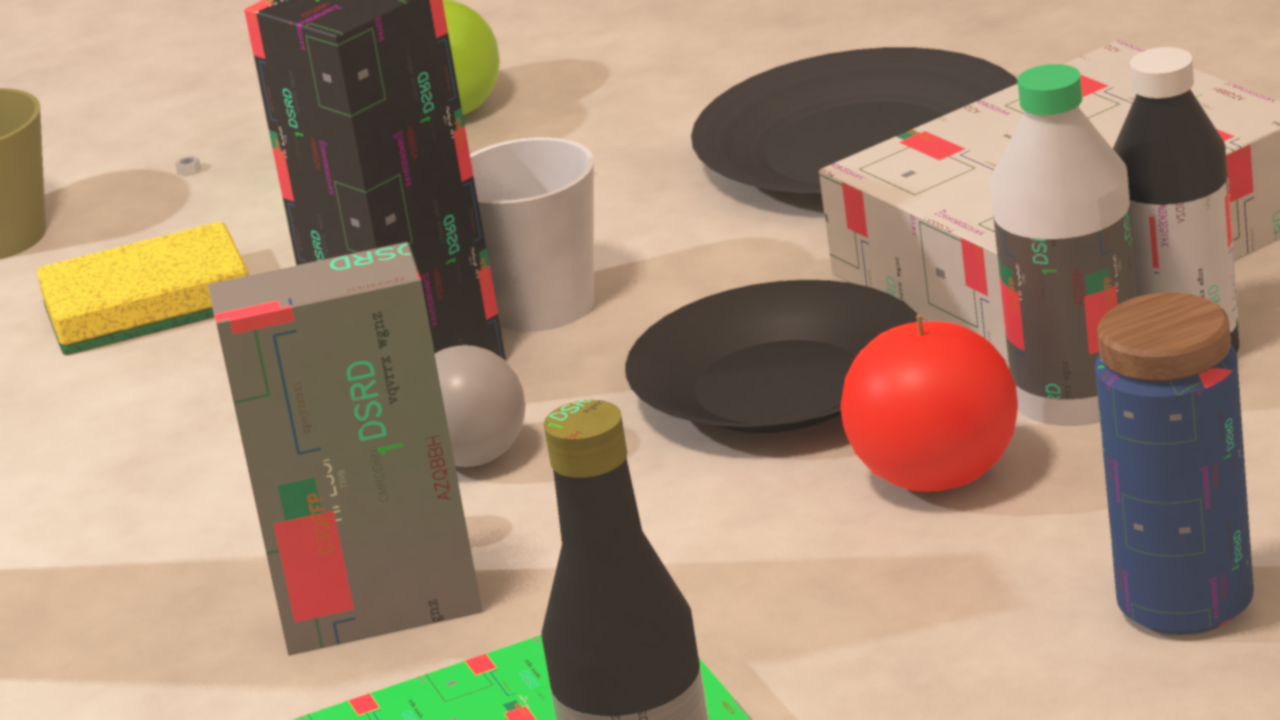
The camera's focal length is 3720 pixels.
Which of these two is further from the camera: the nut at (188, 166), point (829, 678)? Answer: The nut at (188, 166)
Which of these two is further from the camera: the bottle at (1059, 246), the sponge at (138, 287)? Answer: The sponge
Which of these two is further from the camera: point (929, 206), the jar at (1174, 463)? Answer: Point (929, 206)
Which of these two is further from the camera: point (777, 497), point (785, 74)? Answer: Point (785, 74)
